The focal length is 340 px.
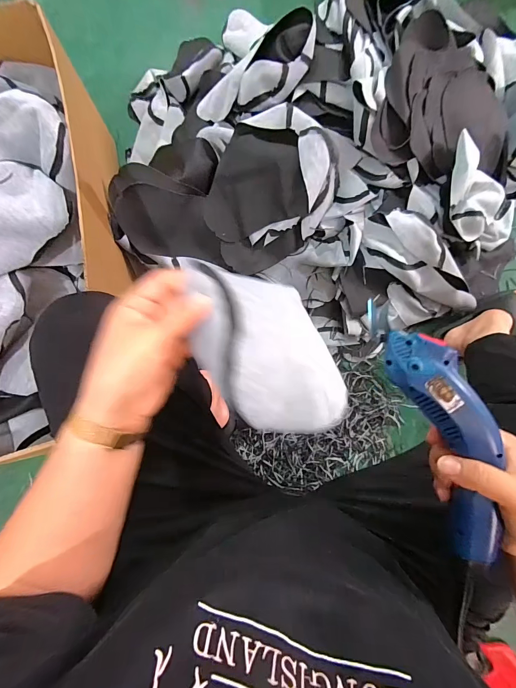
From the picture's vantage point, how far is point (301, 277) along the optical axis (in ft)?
2.445

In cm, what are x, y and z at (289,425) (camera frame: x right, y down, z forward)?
(2.8, 7.4, 31.0)

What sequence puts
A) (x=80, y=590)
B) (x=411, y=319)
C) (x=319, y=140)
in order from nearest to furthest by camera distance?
(x=80, y=590) → (x=319, y=140) → (x=411, y=319)

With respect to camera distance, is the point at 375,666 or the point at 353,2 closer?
the point at 375,666

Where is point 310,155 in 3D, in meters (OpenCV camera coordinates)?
(0.095, -0.339, 0.613)

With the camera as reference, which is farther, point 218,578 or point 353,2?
point 353,2

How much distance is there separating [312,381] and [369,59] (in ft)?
1.999

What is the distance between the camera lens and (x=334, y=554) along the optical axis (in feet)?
0.968

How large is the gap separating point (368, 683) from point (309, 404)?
189 mm

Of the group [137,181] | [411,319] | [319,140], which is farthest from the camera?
[411,319]

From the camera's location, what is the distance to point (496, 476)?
260 millimetres

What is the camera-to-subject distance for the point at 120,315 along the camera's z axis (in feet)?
0.887

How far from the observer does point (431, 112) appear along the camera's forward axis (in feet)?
2.141

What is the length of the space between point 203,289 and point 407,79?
610 mm

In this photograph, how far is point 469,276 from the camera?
81.0 cm

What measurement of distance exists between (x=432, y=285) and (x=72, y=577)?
29.06 inches

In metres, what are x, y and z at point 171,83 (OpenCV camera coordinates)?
(-0.210, -0.634, 0.831)

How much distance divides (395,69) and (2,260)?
72.6 cm

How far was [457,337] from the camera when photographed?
2.291 feet

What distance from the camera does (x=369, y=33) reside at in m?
0.618

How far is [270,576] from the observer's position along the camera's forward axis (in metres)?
0.237

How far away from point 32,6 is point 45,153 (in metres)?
0.298
